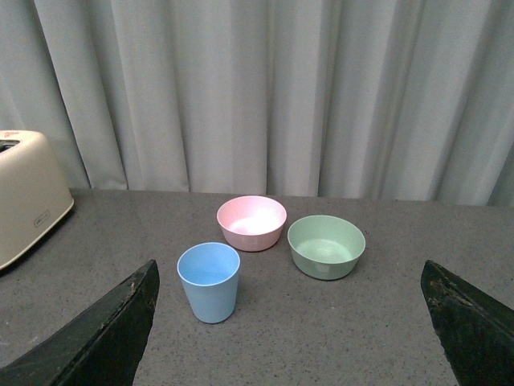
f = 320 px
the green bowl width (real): 5 in
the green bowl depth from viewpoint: 21 in
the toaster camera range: 21 in
